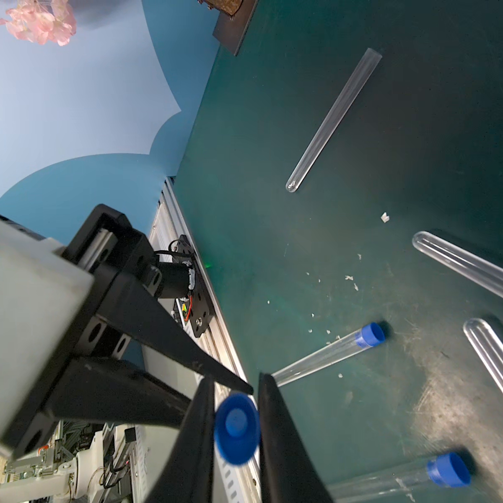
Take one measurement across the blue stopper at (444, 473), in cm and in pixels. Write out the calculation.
Physical size ≈ 2.3 cm
Edges: (432, 480), (465, 464)
Size in pixels = √((465 − 432)² + (480 − 464)²) = 37 px
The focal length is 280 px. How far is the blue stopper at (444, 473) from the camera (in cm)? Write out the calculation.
Depth = focal length × physical size ÷ size in pixels = 280 × 2.3 ÷ 37 = 17.4 cm
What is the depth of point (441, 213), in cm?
20.7
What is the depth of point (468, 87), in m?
0.202
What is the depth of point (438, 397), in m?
0.197
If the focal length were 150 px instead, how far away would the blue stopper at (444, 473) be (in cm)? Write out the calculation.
Depth = focal length × physical size ÷ size in pixels = 150 × 2.3 ÷ 37 = 9.3 cm
